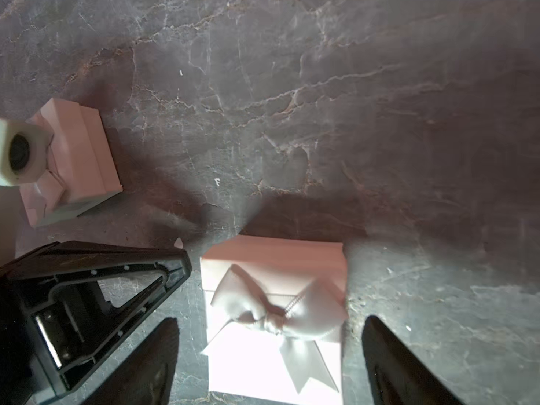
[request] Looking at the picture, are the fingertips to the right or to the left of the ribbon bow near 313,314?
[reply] left
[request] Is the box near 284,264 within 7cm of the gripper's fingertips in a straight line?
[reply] yes
